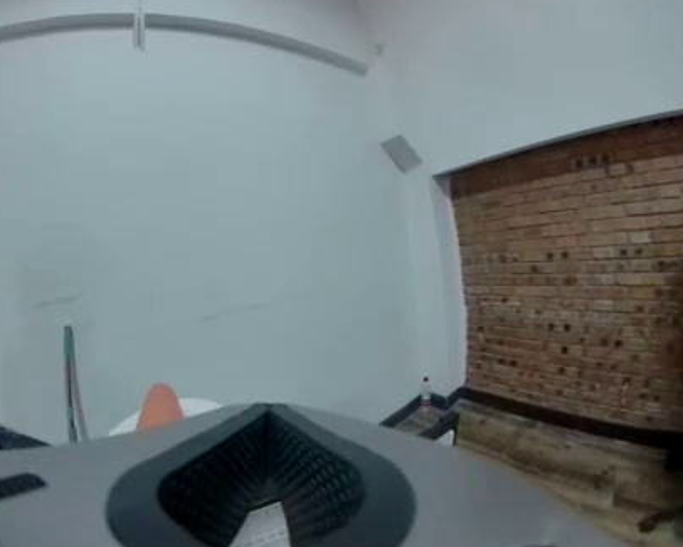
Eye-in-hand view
<question>What distance is the spot at pixel (105, 293) from the camera at? Answer in cm. Round it. Don't use digits.</question>
<answer>fifty-four centimetres</answer>
<question>What's the camera's distance to the spot at pixel (280, 342)? Answer in cm. Round it. Don't use digits.</question>
<answer>ninety-three centimetres</answer>
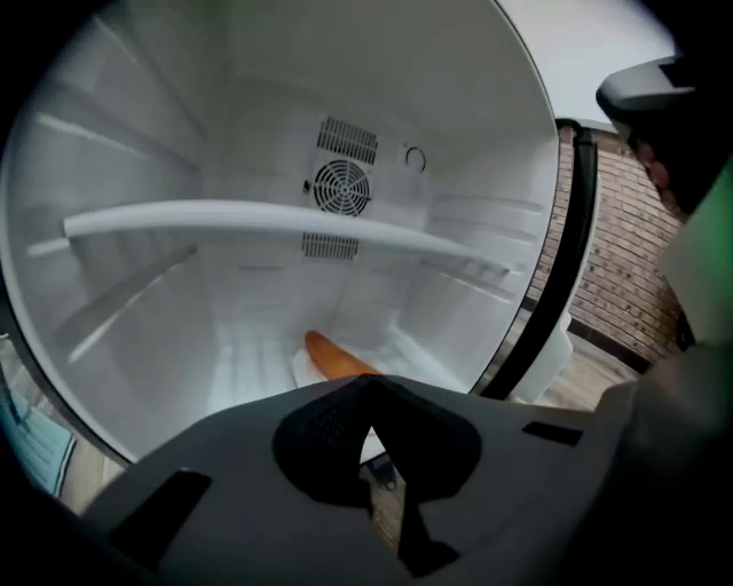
<question>What distance is the plate at (305, 369) from the camera at? Answer in cm. Round it. Don't use digits.</question>
<answer>twenty-four centimetres</answer>
<question>What's the camera's distance to the spot at pixel (362, 166)? Answer in cm. Round it. Don't use digits.</question>
<answer>twenty-two centimetres</answer>
